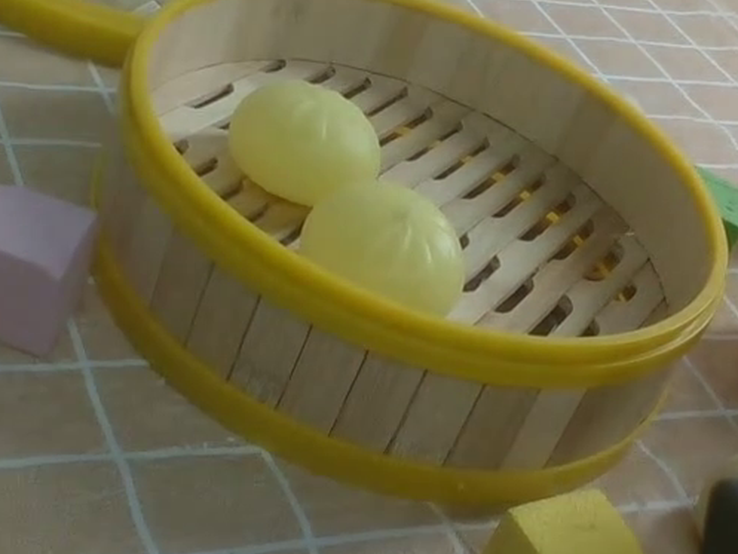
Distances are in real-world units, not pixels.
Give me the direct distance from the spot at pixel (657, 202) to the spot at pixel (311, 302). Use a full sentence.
Measured in 3D, the distance from the spot at pixel (657, 202) to the spot at pixel (311, 302) is 0.188m.
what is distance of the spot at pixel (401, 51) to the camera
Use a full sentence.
The photo places the spot at pixel (401, 51) at a depth of 0.561m.
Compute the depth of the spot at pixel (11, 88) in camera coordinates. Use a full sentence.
The spot at pixel (11, 88) lies at roughly 0.520m from the camera.
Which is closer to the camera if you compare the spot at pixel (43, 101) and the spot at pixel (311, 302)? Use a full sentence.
In the comparison between the spot at pixel (43, 101) and the spot at pixel (311, 302), the closer to the camera is the spot at pixel (311, 302).
